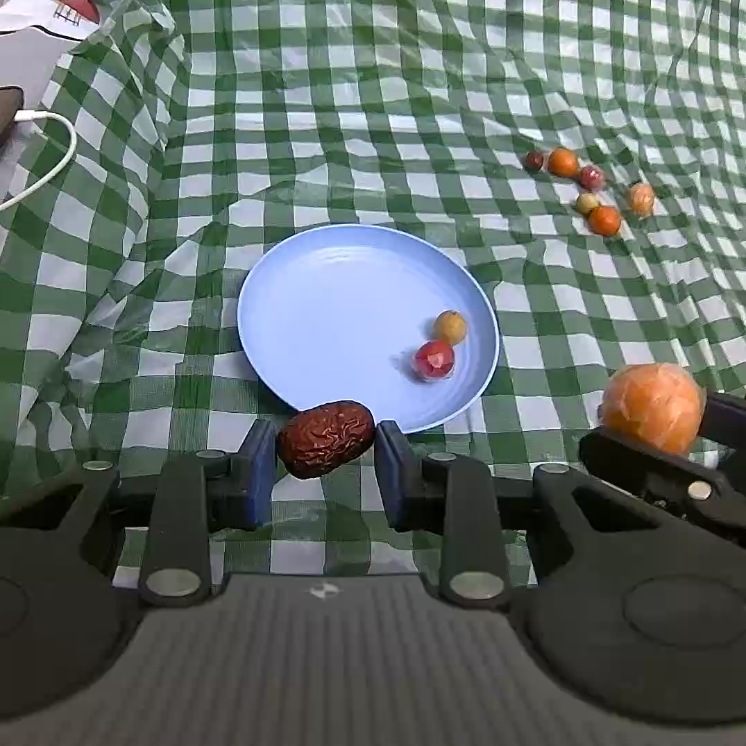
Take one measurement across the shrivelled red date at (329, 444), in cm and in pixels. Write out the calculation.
Actual size ≈ 1.8 cm
Edges: (312, 408), (340, 466)
Size in pixels = sqrt((340 - 312)^2 + (466 - 408)^2) = 64 px
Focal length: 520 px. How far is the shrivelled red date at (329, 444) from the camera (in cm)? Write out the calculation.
Distance from the camera = focal length * actual size / size in pixels = 520 * 1.8 / 64 = 14.6 cm
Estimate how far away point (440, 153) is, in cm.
56.9
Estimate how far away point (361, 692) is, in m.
0.042
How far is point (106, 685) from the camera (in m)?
0.039
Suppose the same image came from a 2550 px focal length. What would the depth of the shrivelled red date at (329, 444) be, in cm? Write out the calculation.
Distance from the camera = focal length * actual size / size in pixels = 2550 * 1.8 / 64 = 71.7 cm
